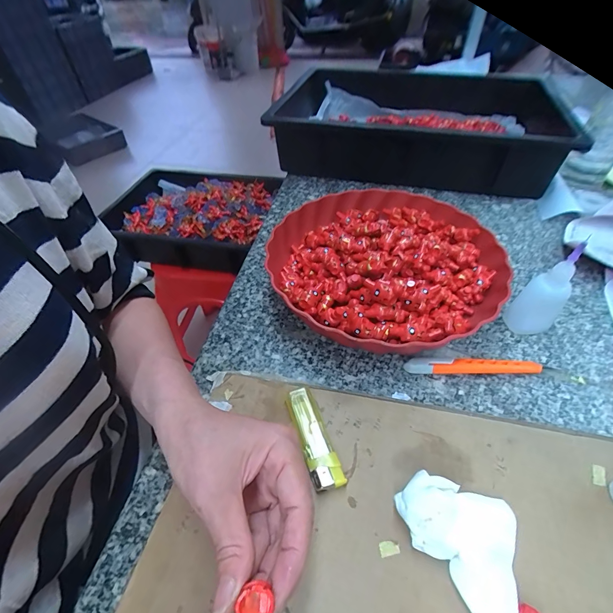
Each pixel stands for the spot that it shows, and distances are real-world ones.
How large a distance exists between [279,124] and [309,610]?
55.4cm

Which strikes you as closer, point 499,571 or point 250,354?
point 499,571

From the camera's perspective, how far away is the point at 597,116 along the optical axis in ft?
1.49

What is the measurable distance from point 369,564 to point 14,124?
0.34 metres

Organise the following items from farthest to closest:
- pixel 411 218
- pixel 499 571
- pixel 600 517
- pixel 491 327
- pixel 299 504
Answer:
1. pixel 411 218
2. pixel 491 327
3. pixel 600 517
4. pixel 499 571
5. pixel 299 504

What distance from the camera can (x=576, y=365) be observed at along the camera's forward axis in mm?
310

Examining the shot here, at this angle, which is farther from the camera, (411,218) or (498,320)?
(411,218)

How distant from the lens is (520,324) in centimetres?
33.2

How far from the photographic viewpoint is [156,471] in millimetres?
257

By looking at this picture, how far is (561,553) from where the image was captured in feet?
0.69

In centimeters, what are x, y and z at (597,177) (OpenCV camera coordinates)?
(42.7, -19.0, 48.8)

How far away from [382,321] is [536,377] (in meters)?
0.15

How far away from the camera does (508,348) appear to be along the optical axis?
32.6 cm

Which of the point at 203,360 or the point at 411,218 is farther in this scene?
the point at 411,218

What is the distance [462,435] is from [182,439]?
8.17 inches

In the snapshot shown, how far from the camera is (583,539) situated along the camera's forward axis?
0.22 meters

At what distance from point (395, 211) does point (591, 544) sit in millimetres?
361

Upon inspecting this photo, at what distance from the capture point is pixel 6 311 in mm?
166

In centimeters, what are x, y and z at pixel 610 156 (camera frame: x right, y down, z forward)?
(41.6, -20.5, 45.4)

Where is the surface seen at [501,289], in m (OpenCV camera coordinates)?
(0.190, -0.017, 0.324)

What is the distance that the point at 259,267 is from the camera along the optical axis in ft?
1.36

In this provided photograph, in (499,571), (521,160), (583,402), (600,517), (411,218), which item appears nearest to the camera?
(499,571)

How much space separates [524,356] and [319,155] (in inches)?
15.37
